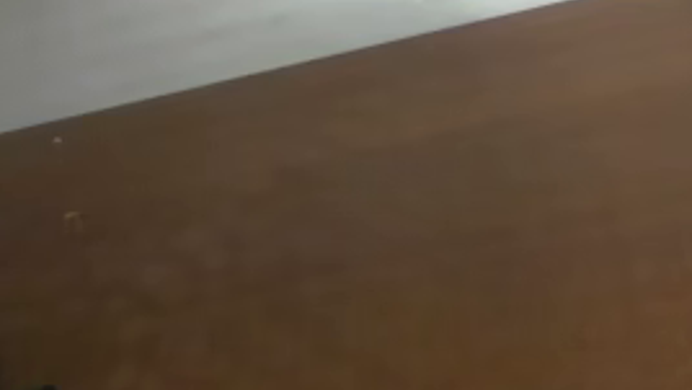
(1) how much further is the spot at pixel (29, 89) than the spot at pixel (675, 365) from the cam
(Unit: centimetres) Digits only.
Solution: 41.2
(2) How far is the spot at pixel (481, 316) away from the spot at pixel (675, 365) (centimetres)? Digits only.
Solution: 8.7
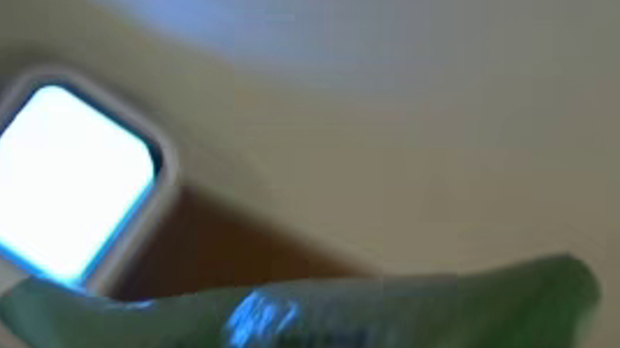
(3) How far is the spot at pixel (528, 207) away from the spot at pixel (586, 19) (centimetres)? Digits only.
Solution: 13.0
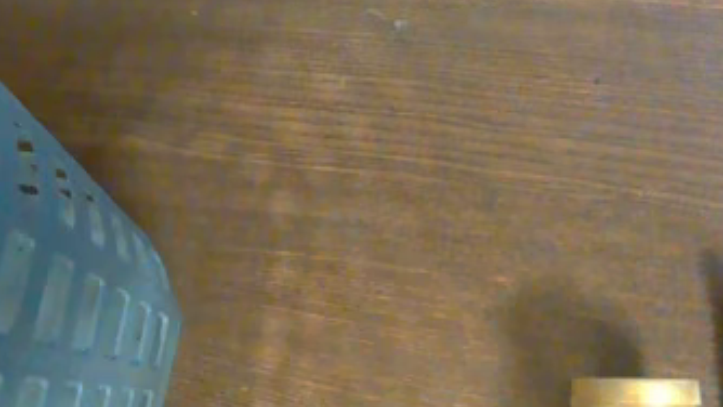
(4) How far is the spot at pixel (496, 92) away from the spot at pixel (46, 325) (centimetres)? Digits only.
Solution: 23.6
